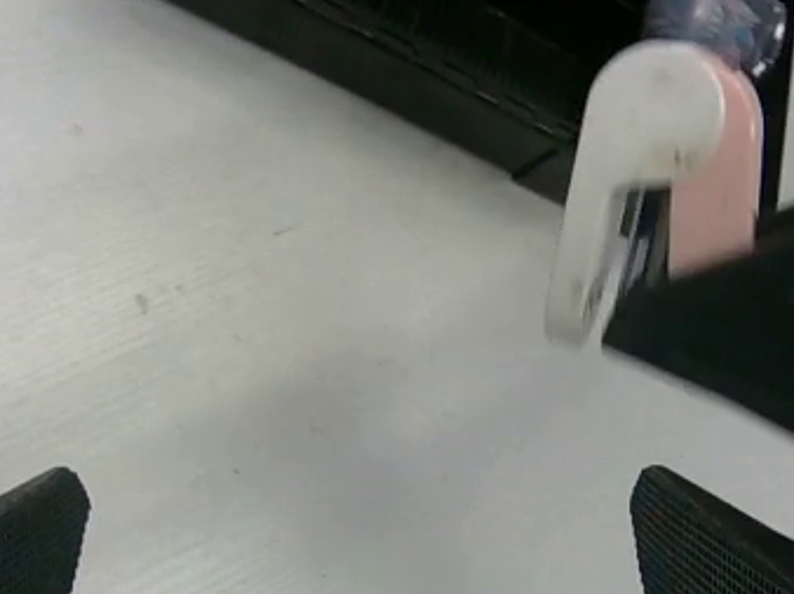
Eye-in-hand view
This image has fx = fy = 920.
Operator: Suppose the picture is rotated 270 degrees counterclockwise. Is the eraser near [677, 170] then in the bottom or top half?
Robot: bottom
Operator: Imagine wiping the image blank with a sideways stroke beginning at the right border. Does the eraser near [677, 170] vanish ahead of the centre point?
Robot: yes
